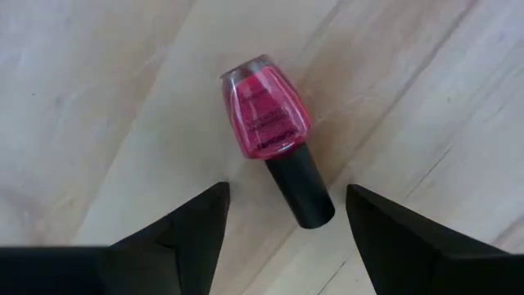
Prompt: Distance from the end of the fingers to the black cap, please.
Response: ~28 millimeters.

